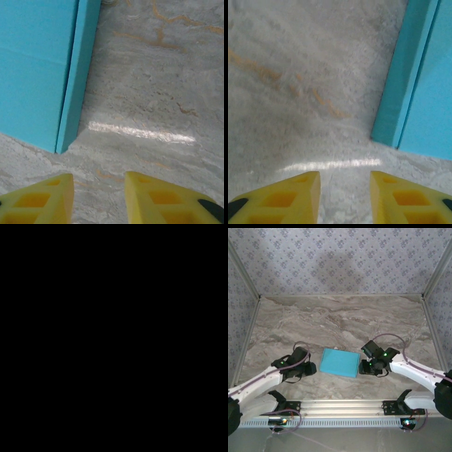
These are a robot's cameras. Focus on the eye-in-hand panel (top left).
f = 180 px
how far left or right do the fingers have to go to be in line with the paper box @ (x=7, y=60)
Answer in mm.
Left by 61 millimetres.
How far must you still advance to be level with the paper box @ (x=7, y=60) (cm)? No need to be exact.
Approx. 6 centimetres.
